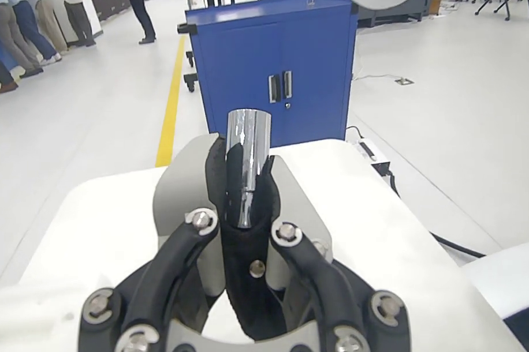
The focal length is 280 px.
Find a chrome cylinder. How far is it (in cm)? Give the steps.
Pixel: (248, 127)
Edges: (243, 228), (250, 109)
Apparent size = √((250 - 243)² + (228 - 109)²) = 119 px
Actual size ≈ 5.1 cm
Distance = focal length · actual size / apparent size = 280 · 5.1 / 119 = 12.0 cm
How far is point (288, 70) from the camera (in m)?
1.077
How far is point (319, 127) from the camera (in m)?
1.268
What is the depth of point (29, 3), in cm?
365.5
